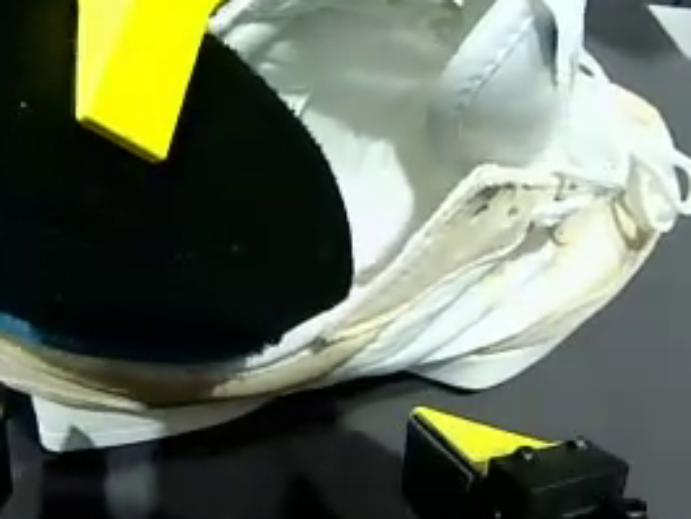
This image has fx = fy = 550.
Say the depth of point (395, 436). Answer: 19.2 centimetres.
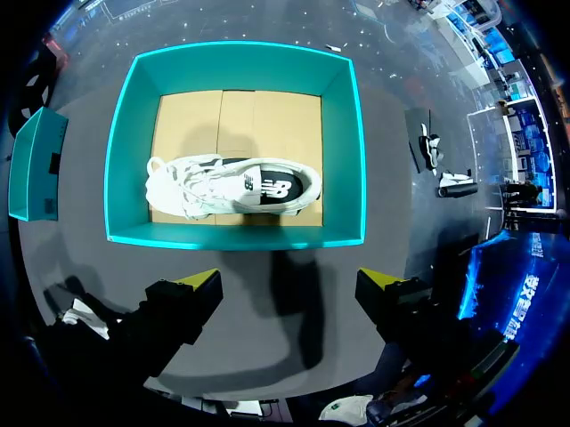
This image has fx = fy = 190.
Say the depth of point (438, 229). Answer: 149.5 centimetres.
